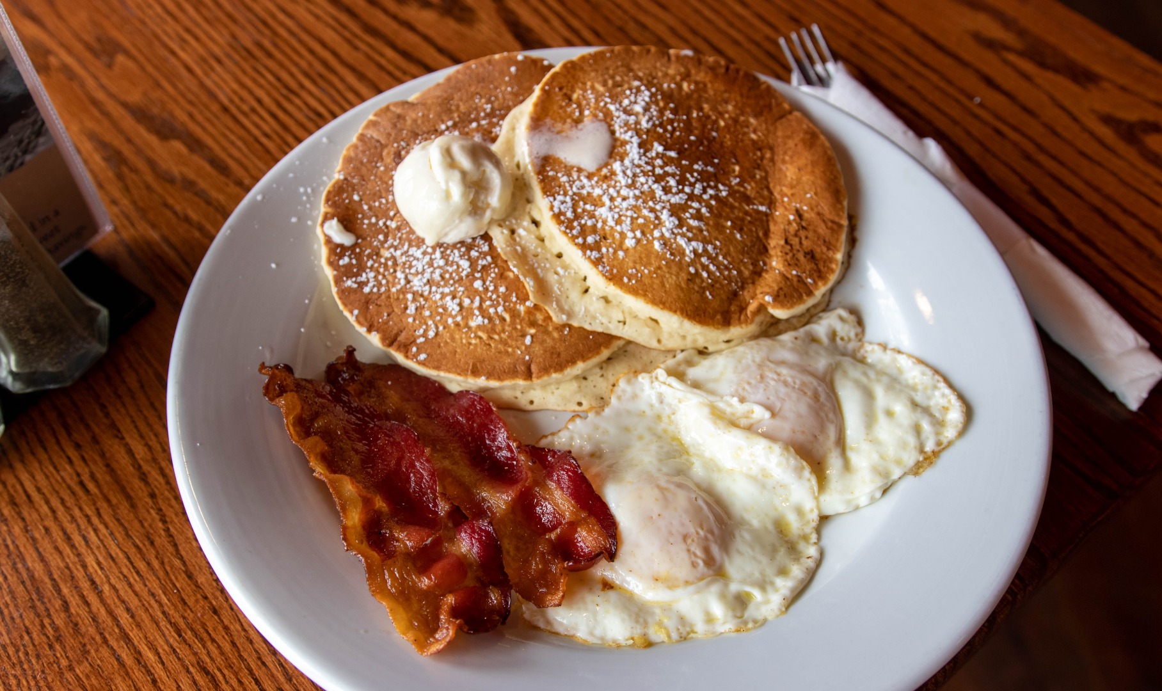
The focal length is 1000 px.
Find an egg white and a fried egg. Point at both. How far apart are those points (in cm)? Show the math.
Egg white: pixel (699, 491), depth ≈ 32.1 cm
Fried egg: pixel (837, 404), depth ≈ 34.4 cm
Difference in the image plane ≈ 5.7 cm
Depth difference = 34.4 - 32.1 = 2.3 cm
Distance = √(difference in the image plane² + depth difference²) = √(5.7² + 2.3²) = 6.1 cm
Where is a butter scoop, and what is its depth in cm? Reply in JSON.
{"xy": [451, 188], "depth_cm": 33.9}
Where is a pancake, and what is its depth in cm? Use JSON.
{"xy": [670, 200], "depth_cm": 36.0}
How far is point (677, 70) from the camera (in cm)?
40.1
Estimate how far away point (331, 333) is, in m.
0.372
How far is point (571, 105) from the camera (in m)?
0.379
